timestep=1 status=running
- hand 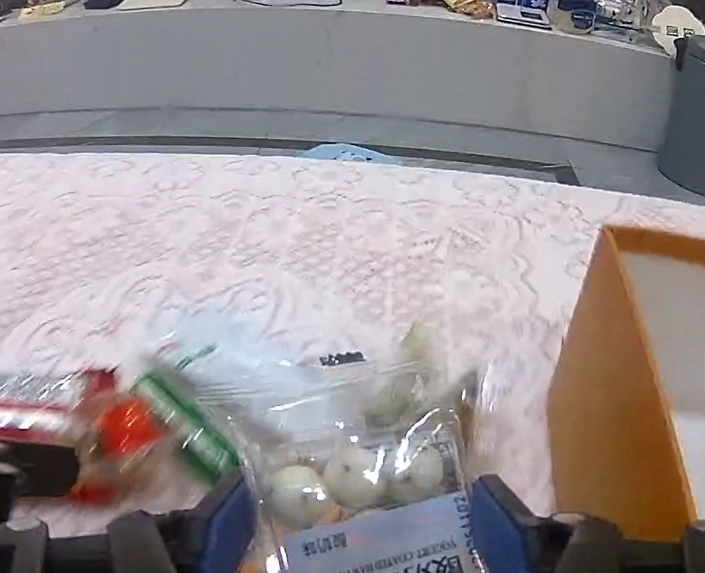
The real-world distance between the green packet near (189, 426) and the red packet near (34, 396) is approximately 88 millimetres.
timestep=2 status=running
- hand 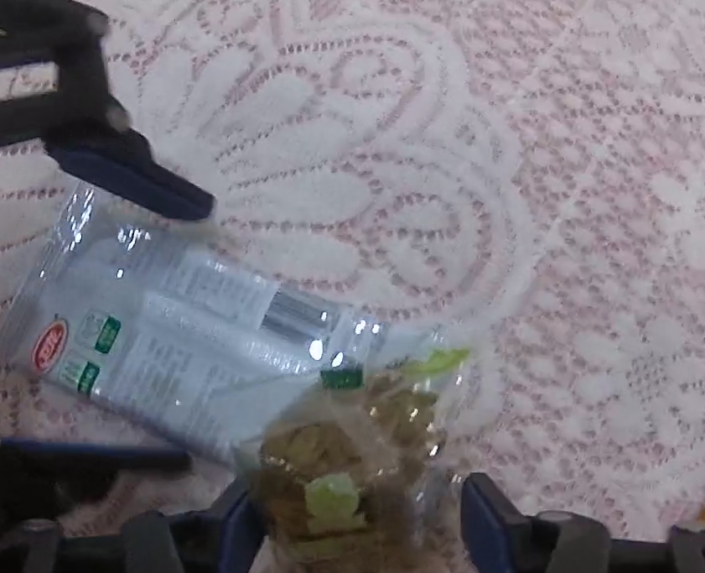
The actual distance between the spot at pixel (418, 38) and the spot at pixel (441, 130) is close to 46 millimetres.
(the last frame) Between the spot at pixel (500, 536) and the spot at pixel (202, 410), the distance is 110 millimetres.
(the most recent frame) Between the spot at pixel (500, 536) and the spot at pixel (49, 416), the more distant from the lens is the spot at pixel (49, 416).
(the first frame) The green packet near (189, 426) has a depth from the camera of 286 millimetres.
